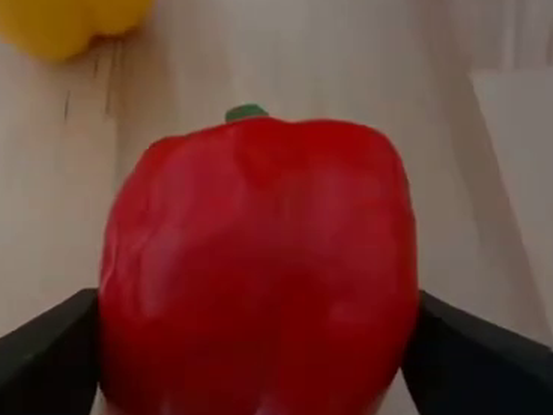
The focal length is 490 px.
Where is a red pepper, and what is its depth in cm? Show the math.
Pixel: (260, 292)
Opposite edges: (101, 288), (415, 309)
Size in pixels = √((415 − 101)² + (309 − 288)²) = 315 px
Real size ≈ 5.8 cm
Depth = focal length × real size / size in pixels = 490 × 5.8 / 315 = 9.0 cm
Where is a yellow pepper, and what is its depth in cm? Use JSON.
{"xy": [53, 0], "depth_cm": 16.4}
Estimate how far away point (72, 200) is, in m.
0.175
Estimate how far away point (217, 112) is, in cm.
18.8
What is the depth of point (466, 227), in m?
0.164
